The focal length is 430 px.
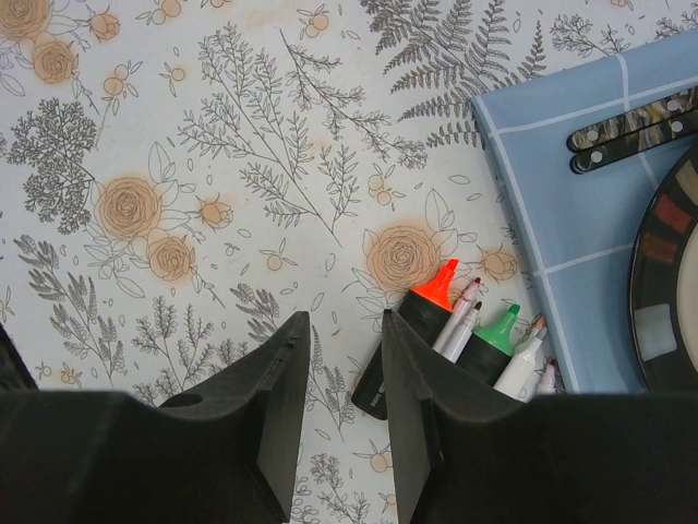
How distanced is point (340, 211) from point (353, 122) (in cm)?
5.4

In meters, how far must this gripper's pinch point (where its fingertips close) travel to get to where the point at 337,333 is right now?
0.107

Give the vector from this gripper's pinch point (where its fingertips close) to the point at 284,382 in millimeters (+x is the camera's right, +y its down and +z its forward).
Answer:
(-13, 6, -57)

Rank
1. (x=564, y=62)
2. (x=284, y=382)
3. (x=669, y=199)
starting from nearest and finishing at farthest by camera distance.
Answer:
(x=284, y=382)
(x=669, y=199)
(x=564, y=62)

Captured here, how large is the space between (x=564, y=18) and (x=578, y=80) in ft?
0.137

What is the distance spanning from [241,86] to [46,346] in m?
0.201

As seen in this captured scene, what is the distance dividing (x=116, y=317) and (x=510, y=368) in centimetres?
23.4

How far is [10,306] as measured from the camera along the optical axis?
0.266 metres

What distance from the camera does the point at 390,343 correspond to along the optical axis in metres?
0.119

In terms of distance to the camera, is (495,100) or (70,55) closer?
(495,100)

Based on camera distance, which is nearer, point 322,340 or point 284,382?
point 284,382

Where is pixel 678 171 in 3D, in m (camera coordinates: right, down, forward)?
(0.170, -0.049, 0.218)

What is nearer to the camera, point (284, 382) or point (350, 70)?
point (284, 382)

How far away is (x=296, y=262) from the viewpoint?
25.7 centimetres

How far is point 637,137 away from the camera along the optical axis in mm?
237

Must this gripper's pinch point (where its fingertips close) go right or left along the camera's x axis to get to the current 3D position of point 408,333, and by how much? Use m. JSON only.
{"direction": "right", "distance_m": 0.018}

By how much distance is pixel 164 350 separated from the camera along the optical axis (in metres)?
0.260

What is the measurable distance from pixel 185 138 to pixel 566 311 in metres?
0.244

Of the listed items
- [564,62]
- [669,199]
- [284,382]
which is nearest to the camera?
[284,382]

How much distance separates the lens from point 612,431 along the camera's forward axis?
3.3 centimetres

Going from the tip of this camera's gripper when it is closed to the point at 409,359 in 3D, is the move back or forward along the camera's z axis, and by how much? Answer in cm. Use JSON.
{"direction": "back", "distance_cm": 5.1}

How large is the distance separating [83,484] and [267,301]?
8.98 inches

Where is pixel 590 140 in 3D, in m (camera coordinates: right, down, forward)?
(0.136, -0.071, 0.239)

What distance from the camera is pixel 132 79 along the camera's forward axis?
265 millimetres

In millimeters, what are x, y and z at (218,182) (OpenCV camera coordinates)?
(-80, -51, 260)

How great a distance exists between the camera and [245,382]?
0.281 ft

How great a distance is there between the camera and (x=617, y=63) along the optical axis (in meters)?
0.241
